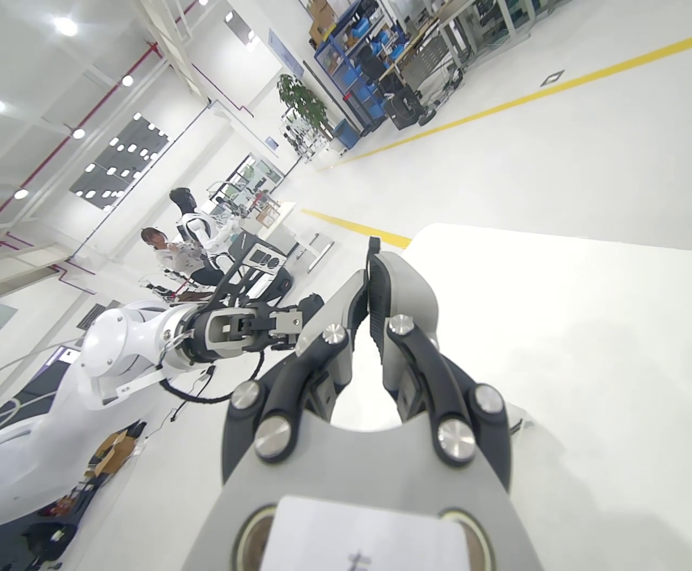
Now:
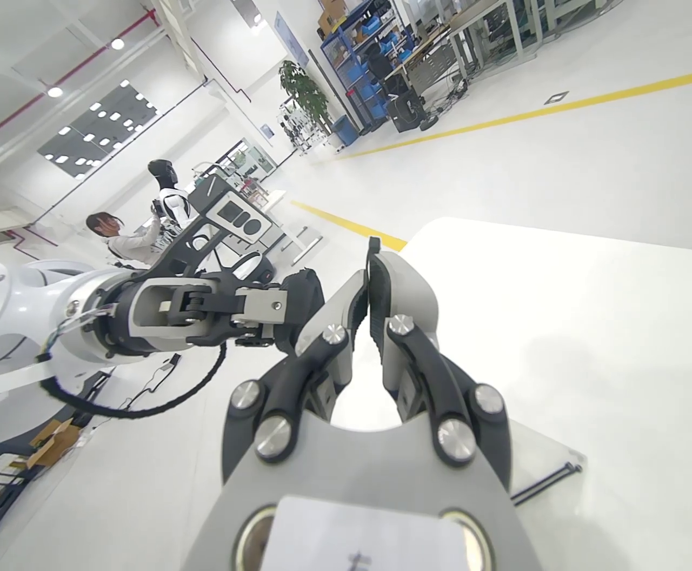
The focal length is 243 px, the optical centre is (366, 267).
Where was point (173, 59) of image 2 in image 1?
[177, 86]
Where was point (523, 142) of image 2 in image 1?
[521, 128]
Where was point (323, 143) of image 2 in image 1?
[326, 148]
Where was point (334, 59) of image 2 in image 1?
[328, 66]
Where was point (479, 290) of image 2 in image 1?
[463, 289]
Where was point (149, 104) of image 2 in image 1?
[161, 132]
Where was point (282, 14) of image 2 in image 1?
[274, 31]
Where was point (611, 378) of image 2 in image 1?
[557, 354]
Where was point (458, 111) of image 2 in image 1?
[455, 101]
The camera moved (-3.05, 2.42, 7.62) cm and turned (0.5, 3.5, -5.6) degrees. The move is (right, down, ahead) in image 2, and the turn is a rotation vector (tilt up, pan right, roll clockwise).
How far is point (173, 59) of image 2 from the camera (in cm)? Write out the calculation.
Same point in image 1: (177, 86)
Lens distortion: small
Without the rotation = (177, 86) rotated by (-0.5, -3.5, 5.6) degrees = (173, 62)
Disparity in y = 62 - 59 = 3 px, too small to triangulate
Depth by eye ≈ 539.5 cm
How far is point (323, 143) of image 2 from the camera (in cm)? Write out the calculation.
Same point in image 1: (326, 148)
Lens distortion: small
Without the rotation = (326, 148) rotated by (-0.5, -3.5, 5.6) degrees = (323, 145)
Disparity in y = 145 - 143 = 2 px, too small to triangulate
Depth by eye ≈ 672.1 cm
